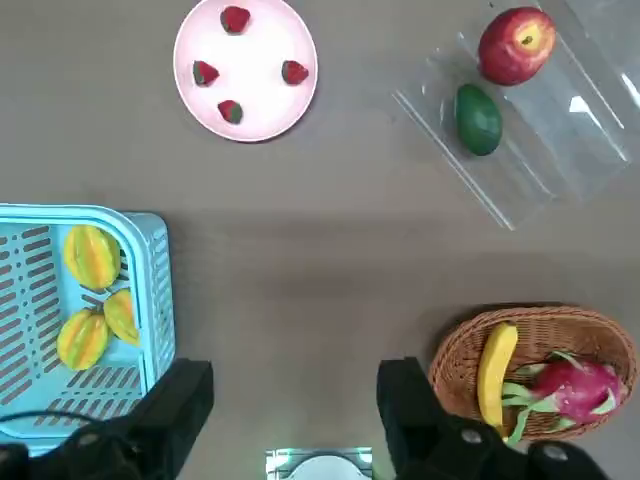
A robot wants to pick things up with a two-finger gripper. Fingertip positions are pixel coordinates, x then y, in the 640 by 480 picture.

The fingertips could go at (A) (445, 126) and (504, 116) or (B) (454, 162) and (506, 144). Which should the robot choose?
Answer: A

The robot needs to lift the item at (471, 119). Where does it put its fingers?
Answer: [[447, 128], [502, 112]]

